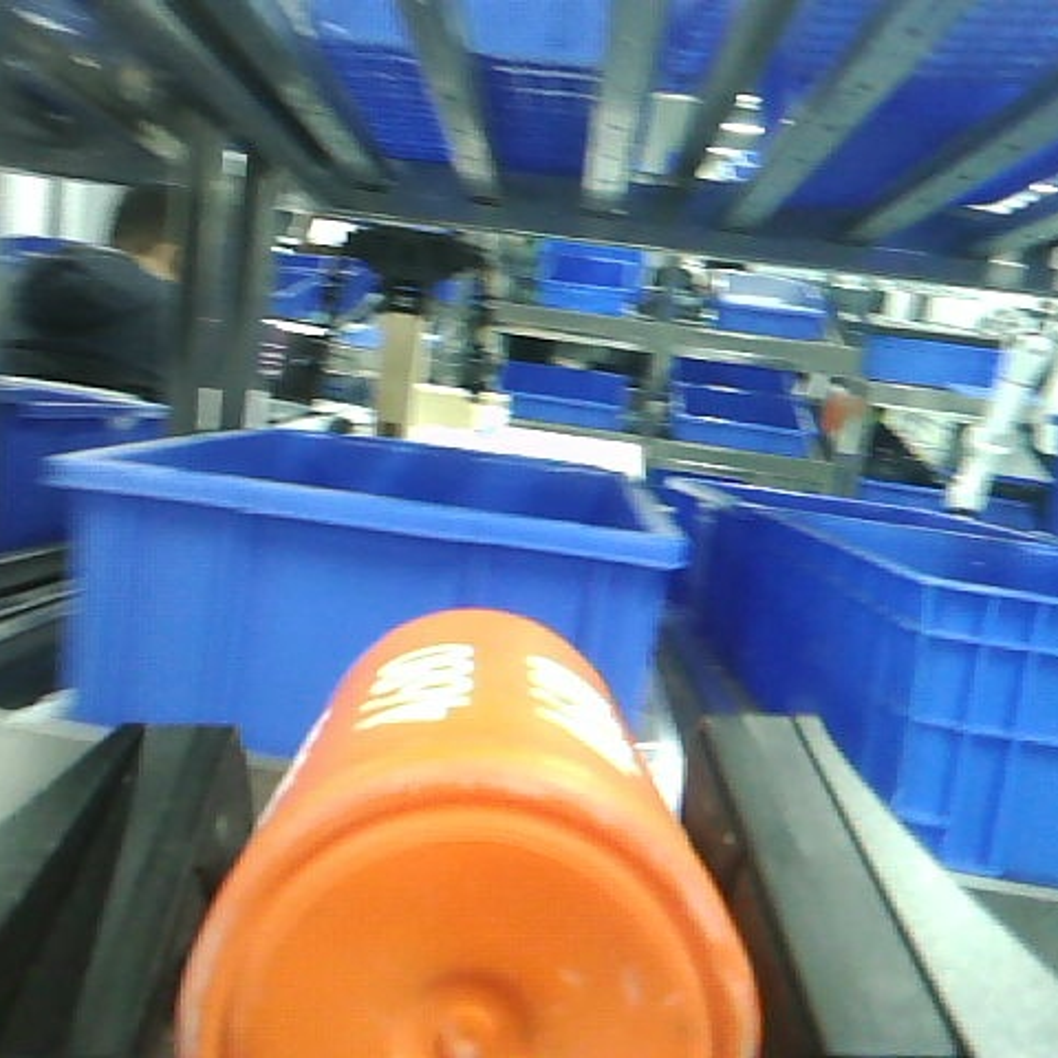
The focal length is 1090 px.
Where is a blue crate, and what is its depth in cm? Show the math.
Location: (245, 560)
Edge pixels: (80, 604), (666, 571)
Size in pixels = √((666 - 80)² + (604 - 571)²) = 587 px
Real size ≈ 31.4 cm
Depth = focal length · real size / size in pixels = 1090 · 31.4 / 587 = 58.3 cm
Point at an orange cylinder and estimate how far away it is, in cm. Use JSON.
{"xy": [466, 880], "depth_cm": 8.3}
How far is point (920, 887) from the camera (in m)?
0.087
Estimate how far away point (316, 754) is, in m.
0.110
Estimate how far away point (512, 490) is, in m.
1.009
